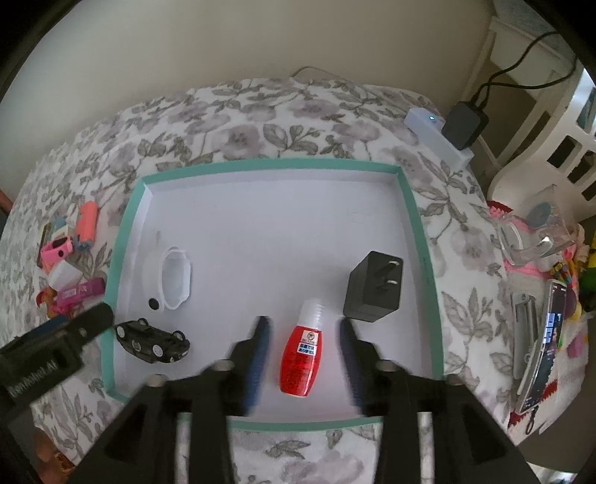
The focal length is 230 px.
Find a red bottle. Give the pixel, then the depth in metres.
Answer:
(302, 357), 0.152 metres

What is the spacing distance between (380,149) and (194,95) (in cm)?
34.8

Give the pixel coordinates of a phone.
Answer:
[551, 335]

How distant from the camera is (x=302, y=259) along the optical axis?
0.652 feet

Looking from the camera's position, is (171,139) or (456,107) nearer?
(456,107)

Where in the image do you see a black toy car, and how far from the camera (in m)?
(153, 341), 0.142 m

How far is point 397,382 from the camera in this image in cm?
6.5

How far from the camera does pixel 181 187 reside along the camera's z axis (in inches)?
8.76

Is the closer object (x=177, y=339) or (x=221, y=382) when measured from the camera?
(x=221, y=382)

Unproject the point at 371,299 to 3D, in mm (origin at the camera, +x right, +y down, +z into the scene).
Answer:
(44, 23, 138)

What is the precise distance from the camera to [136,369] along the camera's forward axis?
0.158 meters

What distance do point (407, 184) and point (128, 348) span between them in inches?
11.69

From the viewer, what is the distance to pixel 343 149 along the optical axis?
252 millimetres

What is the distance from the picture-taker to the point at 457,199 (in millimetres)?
236

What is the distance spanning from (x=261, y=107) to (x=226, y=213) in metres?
0.198

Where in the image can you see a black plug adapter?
(374,294)

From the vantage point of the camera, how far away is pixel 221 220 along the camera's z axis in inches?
8.30

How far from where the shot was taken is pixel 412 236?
199 millimetres

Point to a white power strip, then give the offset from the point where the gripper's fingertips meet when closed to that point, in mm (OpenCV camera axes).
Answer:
[440,134], offset (192, -216, 112)

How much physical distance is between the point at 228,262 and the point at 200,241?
0.038 meters

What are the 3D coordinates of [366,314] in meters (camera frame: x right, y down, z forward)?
(0.047, 0.038, 0.159)

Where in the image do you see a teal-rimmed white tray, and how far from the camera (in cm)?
(268, 164), 20.9 cm

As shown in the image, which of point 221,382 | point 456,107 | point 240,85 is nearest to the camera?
point 221,382
